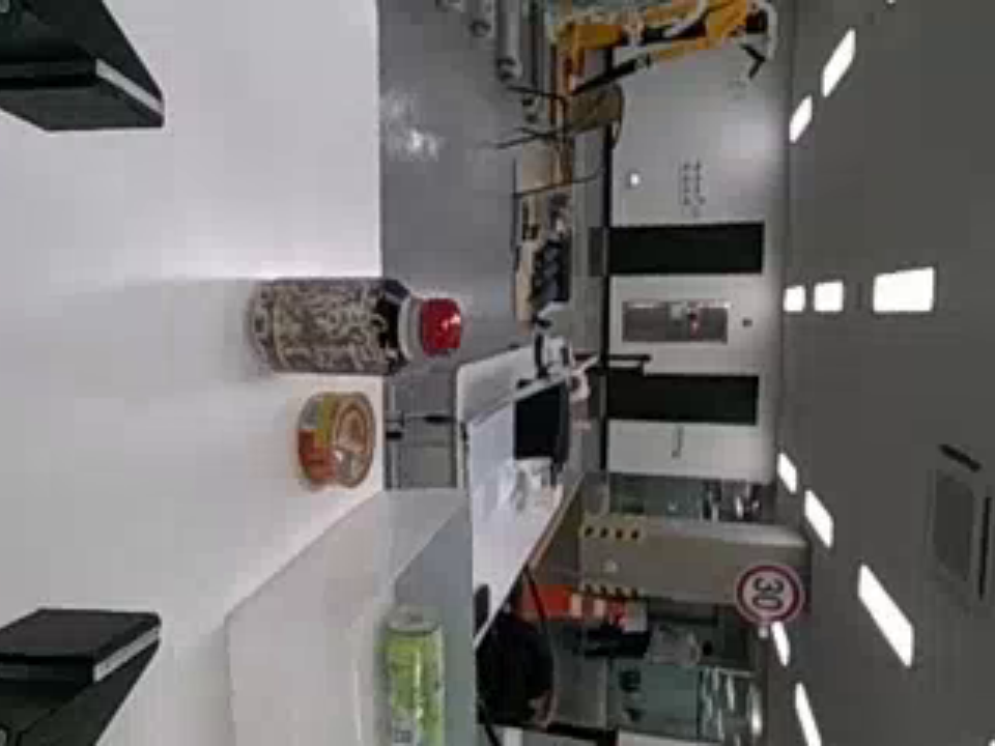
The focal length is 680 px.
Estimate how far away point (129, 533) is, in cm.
34.3
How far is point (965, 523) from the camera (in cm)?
374.3
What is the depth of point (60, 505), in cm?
30.4
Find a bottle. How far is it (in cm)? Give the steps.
Position in the image: (331, 324)
Endpoints: (250, 326), (461, 326)
Size in the image = 461 − 250 = 211 px
Physical size ≈ 13.8 cm
Depth = focal length × physical size ÷ size in the image = 680 × 13.8 ÷ 211 = 44.5 cm
